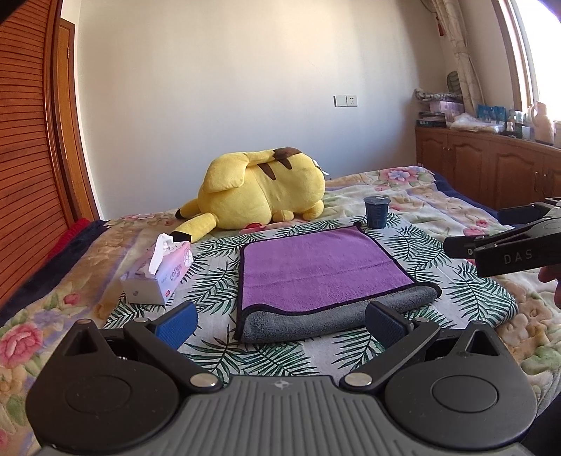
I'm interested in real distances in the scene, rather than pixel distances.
Now find how far the spot at (x=262, y=141) is from the spot at (x=93, y=130).

It comes to 4.1 feet.

Can you tell me which is farther away, the spot at (x=262, y=141) or the spot at (x=232, y=356)?

The spot at (x=262, y=141), I'd say.

Depth-wise, which is further back, the spot at (x=93, y=130) or the spot at (x=422, y=306)?

Probably the spot at (x=93, y=130).

Depth estimate for the spot at (x=100, y=105), please.

4.3 feet from the camera.

Estimate how far from the lens the spot at (x=290, y=82) is.

About 4.9 feet from the camera.

